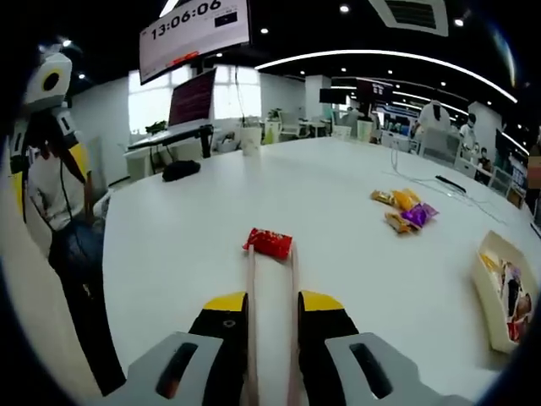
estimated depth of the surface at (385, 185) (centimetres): 31.2
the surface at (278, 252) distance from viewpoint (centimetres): 15.6
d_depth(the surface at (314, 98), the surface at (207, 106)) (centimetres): 463.2
